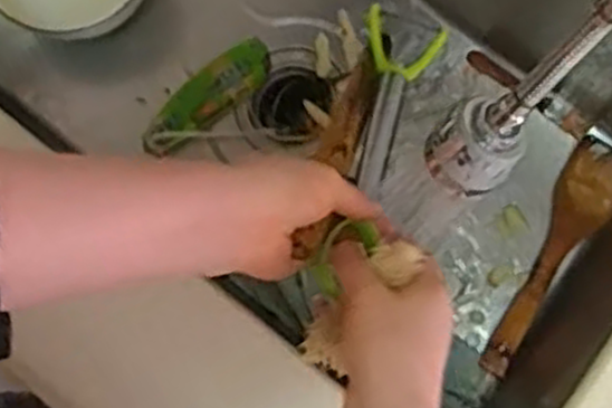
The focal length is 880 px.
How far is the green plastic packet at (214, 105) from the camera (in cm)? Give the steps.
Endpoints: (144, 151), (267, 47)
Actual size ≈ 15.6 cm
Size in the image = √((267 - 144)² + (151 - 47)²) = 161 px
Distance = focal length · actual size / size in the image = 880 · 15.6 / 161 = 85.3 cm
